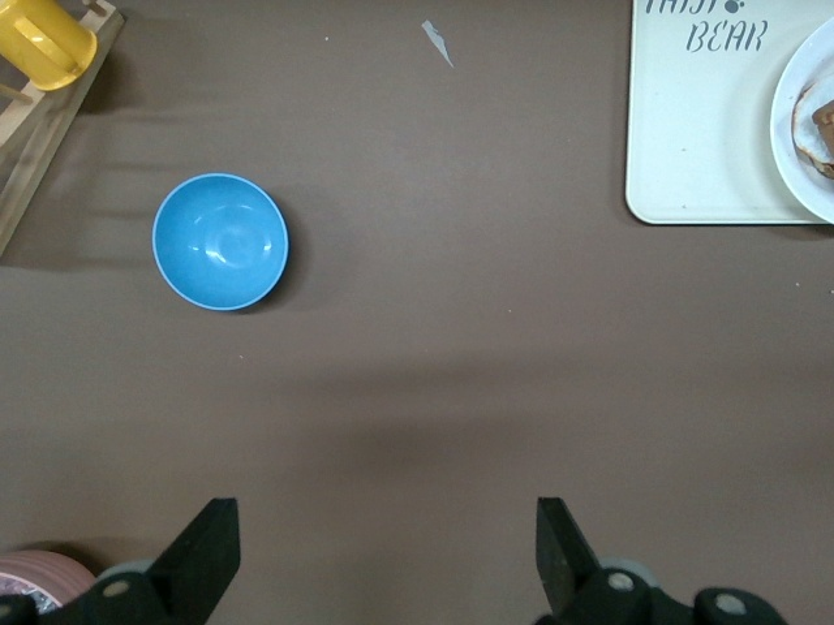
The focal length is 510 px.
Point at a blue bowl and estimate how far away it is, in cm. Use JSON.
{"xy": [222, 241], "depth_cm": 53.7}
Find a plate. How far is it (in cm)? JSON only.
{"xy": [812, 61], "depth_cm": 50.9}
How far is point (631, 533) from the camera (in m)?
0.582
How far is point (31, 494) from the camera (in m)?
0.583
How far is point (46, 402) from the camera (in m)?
0.570
